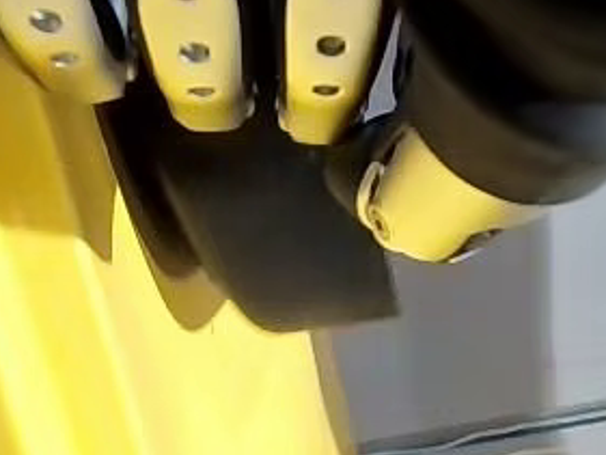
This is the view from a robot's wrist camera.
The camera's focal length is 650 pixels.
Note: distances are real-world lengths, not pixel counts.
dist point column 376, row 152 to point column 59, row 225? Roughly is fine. about 6 cm
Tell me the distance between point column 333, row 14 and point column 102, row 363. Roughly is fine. about 7 cm
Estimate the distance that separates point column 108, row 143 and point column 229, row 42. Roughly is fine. about 4 cm
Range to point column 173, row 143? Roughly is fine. about 13 cm
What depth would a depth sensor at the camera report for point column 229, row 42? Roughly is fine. about 9 cm
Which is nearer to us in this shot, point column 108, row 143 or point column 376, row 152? point column 376, row 152
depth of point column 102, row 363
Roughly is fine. about 11 cm
